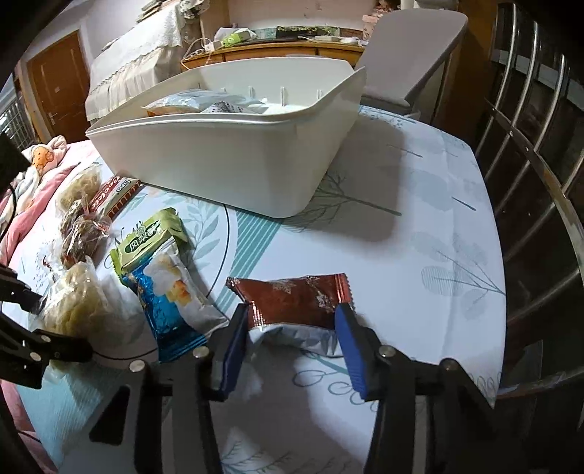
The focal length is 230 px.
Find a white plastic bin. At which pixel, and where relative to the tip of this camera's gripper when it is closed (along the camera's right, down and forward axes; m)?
(234,161), offset (-0.036, -0.090, -0.006)

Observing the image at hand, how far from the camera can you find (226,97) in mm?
234

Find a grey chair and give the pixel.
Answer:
(411,54)

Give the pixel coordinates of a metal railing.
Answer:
(540, 174)

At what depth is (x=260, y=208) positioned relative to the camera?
0.16 metres

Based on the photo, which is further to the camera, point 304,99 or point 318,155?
point 304,99

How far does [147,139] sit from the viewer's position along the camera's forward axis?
133mm

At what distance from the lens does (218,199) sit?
170 mm

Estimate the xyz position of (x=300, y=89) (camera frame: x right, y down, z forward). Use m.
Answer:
(0.011, -0.235, 0.265)

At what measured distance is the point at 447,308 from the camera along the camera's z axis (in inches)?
4.81

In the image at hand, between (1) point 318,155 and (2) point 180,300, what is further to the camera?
(1) point 318,155

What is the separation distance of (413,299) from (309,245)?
0.08 metres

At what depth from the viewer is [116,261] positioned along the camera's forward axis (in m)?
0.14

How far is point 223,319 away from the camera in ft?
0.39

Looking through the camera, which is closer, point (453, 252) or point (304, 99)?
point (453, 252)

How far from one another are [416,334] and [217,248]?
145mm

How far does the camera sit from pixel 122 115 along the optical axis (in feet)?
0.67

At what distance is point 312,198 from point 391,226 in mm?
67

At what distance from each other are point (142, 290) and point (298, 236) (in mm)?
109

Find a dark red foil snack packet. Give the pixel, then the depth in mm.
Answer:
[296,302], 113 mm

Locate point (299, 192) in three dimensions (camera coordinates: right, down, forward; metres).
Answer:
(0.004, -0.037, 0.140)
